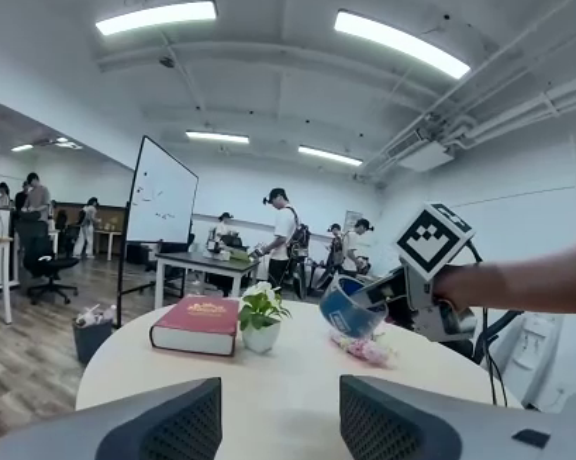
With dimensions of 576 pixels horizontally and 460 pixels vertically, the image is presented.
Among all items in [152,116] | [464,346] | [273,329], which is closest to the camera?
[273,329]

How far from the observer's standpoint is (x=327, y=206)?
5522mm

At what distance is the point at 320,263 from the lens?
5069mm

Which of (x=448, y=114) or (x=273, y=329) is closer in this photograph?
(x=273, y=329)

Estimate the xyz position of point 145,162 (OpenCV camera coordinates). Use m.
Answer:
(-1.209, -0.635, 1.665)

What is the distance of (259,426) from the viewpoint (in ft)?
0.659

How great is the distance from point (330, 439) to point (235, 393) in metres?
0.160

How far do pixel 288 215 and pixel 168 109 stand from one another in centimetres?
372.8

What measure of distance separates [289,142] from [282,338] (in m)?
5.039

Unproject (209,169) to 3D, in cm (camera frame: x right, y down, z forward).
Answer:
(-199.1, -160.5, 536.5)

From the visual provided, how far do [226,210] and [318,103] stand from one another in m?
3.169

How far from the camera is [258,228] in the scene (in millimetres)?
5313

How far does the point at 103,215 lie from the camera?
453.3cm

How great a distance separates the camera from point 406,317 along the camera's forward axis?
25.1 cm

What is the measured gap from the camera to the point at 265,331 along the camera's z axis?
1.340 feet

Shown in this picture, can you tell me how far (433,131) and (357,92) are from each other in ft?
4.350

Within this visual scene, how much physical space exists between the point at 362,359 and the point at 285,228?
2055 millimetres

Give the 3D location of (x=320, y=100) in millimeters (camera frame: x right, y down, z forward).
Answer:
(554, -2253, 3558)

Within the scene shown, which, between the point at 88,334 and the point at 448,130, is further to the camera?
the point at 448,130

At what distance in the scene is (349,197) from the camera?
5594mm

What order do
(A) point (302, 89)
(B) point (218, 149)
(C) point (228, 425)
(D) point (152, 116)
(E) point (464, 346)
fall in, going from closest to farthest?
(C) point (228, 425), (E) point (464, 346), (A) point (302, 89), (D) point (152, 116), (B) point (218, 149)

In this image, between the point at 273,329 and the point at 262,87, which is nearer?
the point at 273,329

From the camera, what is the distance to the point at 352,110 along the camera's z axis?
3620 millimetres
